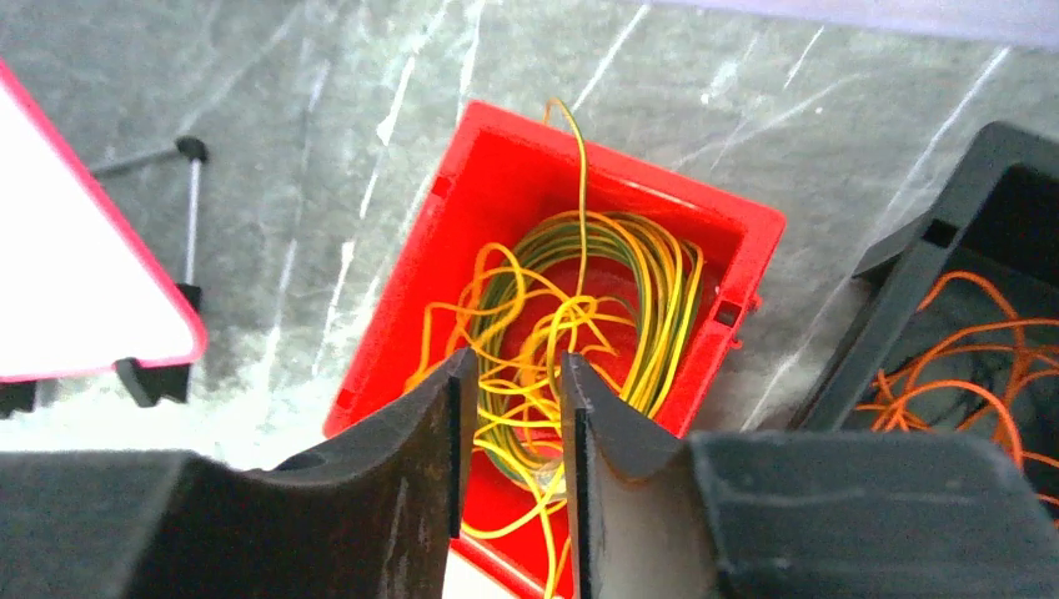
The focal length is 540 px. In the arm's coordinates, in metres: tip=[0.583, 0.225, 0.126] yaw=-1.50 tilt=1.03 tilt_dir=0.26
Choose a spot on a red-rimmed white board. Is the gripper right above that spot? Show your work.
Red-rimmed white board: at (98, 311)
Where the gripper would land: (603, 366)
Error right in the picture ≈ -0.250 m
Error up in the picture ≈ 0.029 m
Picture right, in the arm's axes = (cos(yaw), sin(yaw)) = (cos(-1.50), sin(-1.50)) = (0.071, -0.997)
Picture up, in the arm's axes = (-sin(yaw), cos(yaw)) = (0.997, 0.071)
Move = error right × picture right + error up × picture up = -0.250 × (0.071, -0.997) + 0.029 × (0.997, 0.071) = (0.011, 0.251) m
Goal = tip + move = (0.583, 0.225) + (0.011, 0.251) = (0.594, 0.476) m
Distance to move = √(0.011² + 0.251²) = 0.251 m
Lined up (within 0.02 m)? 0.251 ≥ 0.02, so no
